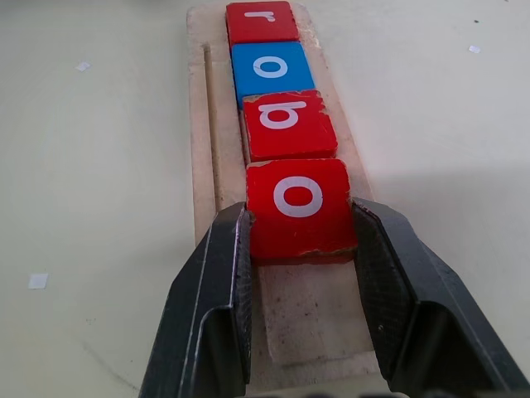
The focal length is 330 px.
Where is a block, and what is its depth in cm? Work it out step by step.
Pixel: (267, 68)
Opposite edges: (234, 77), (305, 58)
Apparent size = √((305 - 234)² + (77 - 58)²) = 73 px
Actual size ≈ 3.1 cm
Distance from the camera = focal length · actual size / apparent size = 330 · 3.1 / 73 = 14.0 cm
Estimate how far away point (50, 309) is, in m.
0.096
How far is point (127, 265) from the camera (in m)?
0.103
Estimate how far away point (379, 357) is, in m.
0.071
